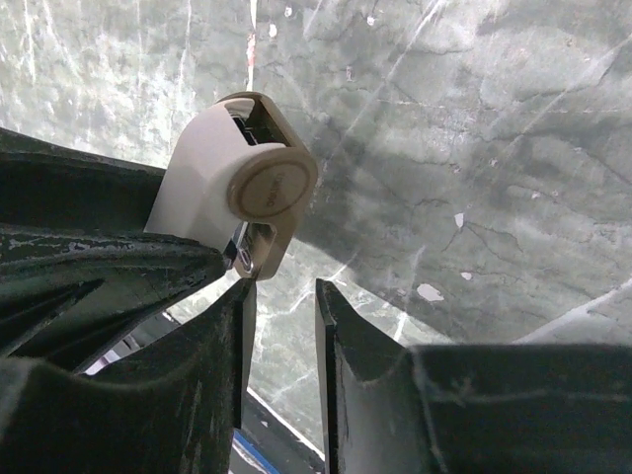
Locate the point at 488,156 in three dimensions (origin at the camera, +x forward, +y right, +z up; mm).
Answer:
(108, 43, 20)

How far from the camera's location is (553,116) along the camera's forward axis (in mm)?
96

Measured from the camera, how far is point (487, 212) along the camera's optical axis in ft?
0.377

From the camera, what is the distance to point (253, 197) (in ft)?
0.372

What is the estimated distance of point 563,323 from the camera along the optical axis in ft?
0.375

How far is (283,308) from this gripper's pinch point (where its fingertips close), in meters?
0.048

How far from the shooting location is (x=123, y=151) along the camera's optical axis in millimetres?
231

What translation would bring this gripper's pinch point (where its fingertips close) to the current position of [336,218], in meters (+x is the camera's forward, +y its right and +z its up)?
(0.002, 0.018, 0.024)

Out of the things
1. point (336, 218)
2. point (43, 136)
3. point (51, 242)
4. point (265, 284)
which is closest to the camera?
point (51, 242)

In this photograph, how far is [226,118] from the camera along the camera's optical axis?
110mm

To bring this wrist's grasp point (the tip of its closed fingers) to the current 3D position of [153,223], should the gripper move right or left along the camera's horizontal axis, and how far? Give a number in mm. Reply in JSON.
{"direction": "left", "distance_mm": 38}

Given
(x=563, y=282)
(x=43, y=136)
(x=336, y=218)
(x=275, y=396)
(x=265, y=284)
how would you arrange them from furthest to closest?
(x=43, y=136)
(x=275, y=396)
(x=265, y=284)
(x=336, y=218)
(x=563, y=282)

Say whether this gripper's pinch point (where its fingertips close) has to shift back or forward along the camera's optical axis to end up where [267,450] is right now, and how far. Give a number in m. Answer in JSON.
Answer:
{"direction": "forward", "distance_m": 0.124}

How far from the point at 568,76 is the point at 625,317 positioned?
58 millimetres

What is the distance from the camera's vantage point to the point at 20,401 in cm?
3.2

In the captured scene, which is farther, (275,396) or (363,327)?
(275,396)

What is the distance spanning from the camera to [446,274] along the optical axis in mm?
131

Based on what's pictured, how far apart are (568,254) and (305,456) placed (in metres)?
0.194

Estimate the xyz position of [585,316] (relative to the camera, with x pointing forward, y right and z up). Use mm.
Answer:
(110, 68, -20)

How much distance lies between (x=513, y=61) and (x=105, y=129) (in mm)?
214

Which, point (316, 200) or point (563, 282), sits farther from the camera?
point (316, 200)

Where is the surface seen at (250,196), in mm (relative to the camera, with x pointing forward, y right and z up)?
(112, -17, 11)

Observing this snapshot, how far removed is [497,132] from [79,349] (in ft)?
0.398

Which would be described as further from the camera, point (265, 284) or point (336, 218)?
point (265, 284)

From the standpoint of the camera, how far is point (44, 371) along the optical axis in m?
0.035

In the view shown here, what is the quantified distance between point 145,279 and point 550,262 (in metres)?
0.104

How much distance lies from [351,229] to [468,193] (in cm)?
4.5
